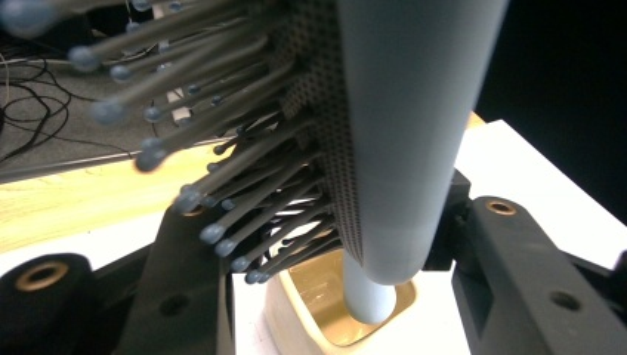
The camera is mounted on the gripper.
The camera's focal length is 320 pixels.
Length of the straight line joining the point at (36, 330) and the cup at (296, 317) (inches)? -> 5.7 inches
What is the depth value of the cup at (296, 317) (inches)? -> 7.1 inches
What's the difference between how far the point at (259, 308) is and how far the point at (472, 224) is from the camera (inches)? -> 7.9 inches
